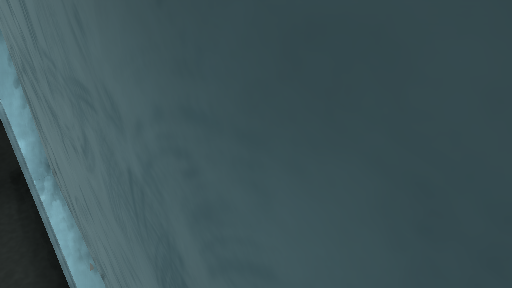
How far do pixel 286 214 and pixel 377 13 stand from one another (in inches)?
7.18

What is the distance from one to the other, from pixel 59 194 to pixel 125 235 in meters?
2.554

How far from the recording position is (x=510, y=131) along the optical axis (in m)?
0.151

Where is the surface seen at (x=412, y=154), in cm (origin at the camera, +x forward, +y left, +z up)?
(19.3, -8.0, -0.5)

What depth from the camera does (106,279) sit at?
2.306 metres

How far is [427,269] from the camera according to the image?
21.0cm

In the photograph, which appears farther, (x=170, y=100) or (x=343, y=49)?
(x=170, y=100)

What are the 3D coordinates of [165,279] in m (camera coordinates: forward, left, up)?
(0.820, 0.197, -0.294)

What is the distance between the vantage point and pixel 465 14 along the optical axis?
15.0cm

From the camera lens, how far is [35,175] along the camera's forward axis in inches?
131.64

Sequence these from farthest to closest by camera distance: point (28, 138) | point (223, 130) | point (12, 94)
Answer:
point (28, 138) > point (12, 94) > point (223, 130)

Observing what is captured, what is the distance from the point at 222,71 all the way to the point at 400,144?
0.571ft

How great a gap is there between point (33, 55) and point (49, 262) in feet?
6.135

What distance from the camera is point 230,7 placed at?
0.281 metres

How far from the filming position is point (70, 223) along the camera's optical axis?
302.4 centimetres

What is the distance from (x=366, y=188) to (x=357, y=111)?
4.8 centimetres

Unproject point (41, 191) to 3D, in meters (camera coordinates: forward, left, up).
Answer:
(3.272, 1.860, -0.412)

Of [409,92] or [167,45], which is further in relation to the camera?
[167,45]

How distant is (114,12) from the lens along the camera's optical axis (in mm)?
503

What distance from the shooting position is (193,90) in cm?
38.2

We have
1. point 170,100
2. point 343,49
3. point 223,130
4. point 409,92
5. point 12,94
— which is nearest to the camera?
point 409,92

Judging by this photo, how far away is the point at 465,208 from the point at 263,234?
212 millimetres

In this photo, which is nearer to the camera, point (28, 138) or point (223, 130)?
point (223, 130)
